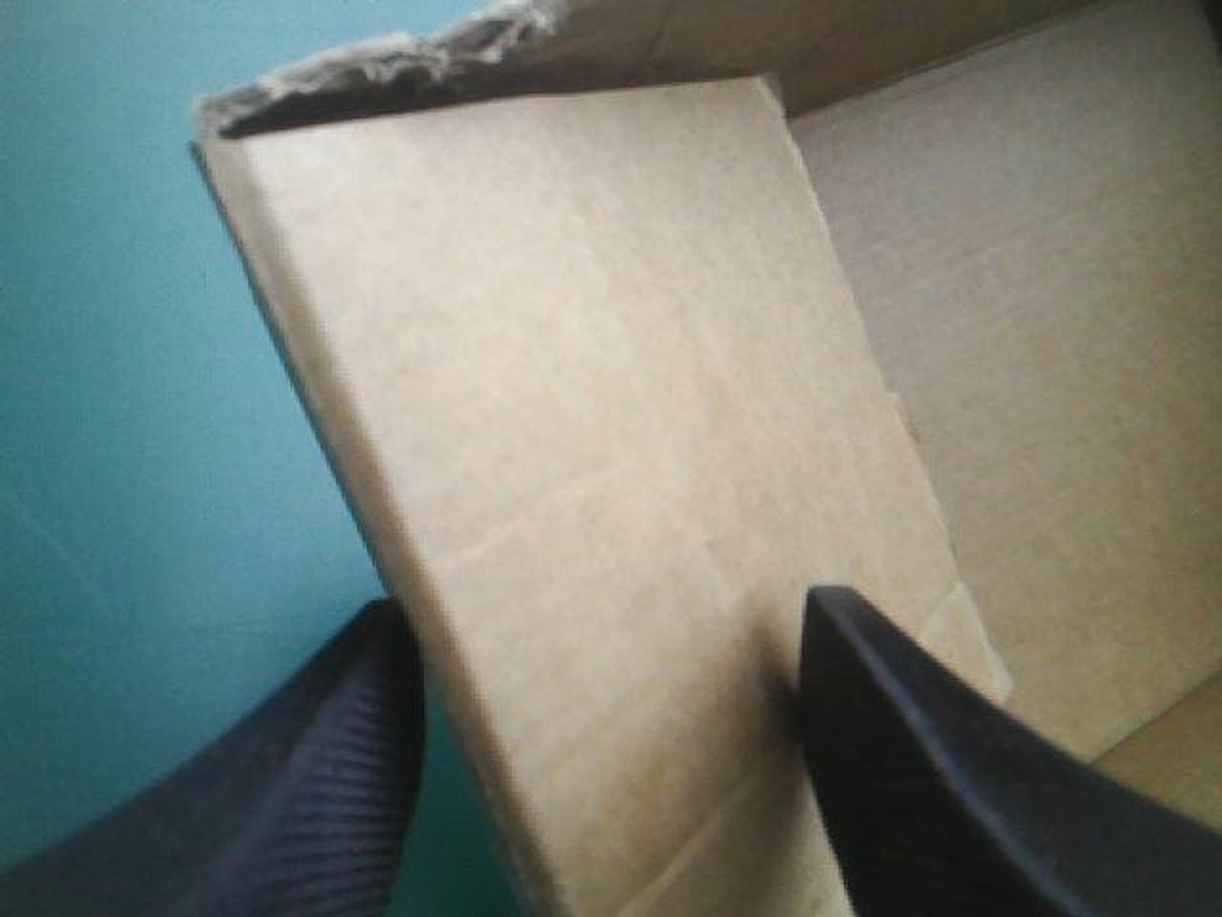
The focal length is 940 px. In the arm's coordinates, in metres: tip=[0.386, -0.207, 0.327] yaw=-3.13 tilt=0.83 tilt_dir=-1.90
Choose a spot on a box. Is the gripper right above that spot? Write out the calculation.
Box: pixel (634, 386)
Where the gripper would land: (617, 659)
Offset right in the picture ~ -0.002 m
Offset up in the picture ~ 0.032 m
Picture right, in the arm's axes = (cos(yaw), sin(yaw)) = (cos(-3.13), sin(-3.13)) = (-1.000, -0.012)
Picture up, in the arm's axes = (-sin(yaw), cos(yaw)) = (0.012, -1.000)
Move = offset right * picture right + offset up * picture up = -0.002 * (-1.000, -0.012) + 0.032 * (0.012, -1.000) = (0.002, -0.032) m
Target = tip + move = (0.386, -0.207) + (0.002, -0.032) = (0.388, -0.239) m
Distance to move = sqrt(0.002**2 + (-0.032)**2) = 0.032 m
Lined up (within 0.02 m)? 0.032 >= 0.02, so no
